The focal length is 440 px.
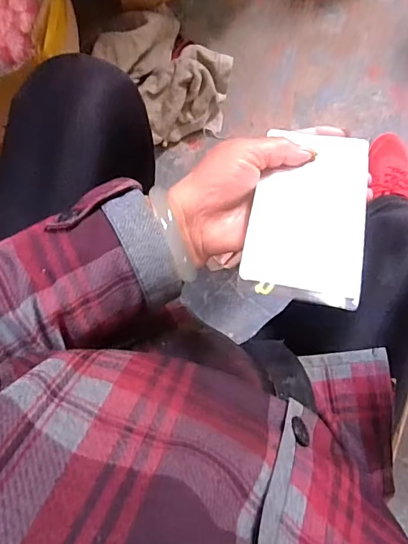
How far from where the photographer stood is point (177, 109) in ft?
2.47

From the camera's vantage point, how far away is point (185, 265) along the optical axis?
0.32 meters

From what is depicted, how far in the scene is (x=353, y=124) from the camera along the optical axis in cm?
85.8

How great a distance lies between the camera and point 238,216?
0.32m

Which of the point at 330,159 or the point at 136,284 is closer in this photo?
the point at 136,284

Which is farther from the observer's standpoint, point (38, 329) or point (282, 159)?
point (282, 159)

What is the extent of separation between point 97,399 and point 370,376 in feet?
0.89

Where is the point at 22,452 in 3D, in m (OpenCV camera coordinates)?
(-0.074, 0.073, 0.177)

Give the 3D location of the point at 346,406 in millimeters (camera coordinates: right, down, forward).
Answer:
(129, 122, 395)

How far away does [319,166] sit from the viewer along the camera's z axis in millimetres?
331

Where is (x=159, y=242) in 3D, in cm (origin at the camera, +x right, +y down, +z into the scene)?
(-3.0, -2.0, 29.5)

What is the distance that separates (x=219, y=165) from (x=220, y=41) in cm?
64.5

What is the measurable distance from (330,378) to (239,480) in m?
0.22

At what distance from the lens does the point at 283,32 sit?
84.5 cm

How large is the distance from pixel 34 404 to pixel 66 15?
578mm

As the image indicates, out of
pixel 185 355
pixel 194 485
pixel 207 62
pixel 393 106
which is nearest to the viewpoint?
pixel 194 485

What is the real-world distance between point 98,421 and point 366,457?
283 mm

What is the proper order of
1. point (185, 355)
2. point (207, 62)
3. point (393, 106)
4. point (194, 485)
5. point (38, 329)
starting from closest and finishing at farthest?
point (194, 485) → point (38, 329) → point (185, 355) → point (207, 62) → point (393, 106)

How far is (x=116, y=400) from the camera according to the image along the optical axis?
0.22 meters

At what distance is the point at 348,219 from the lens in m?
0.31

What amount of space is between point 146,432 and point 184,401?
33 mm

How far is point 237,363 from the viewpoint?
1.179 ft

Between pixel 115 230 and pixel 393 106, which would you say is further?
pixel 393 106
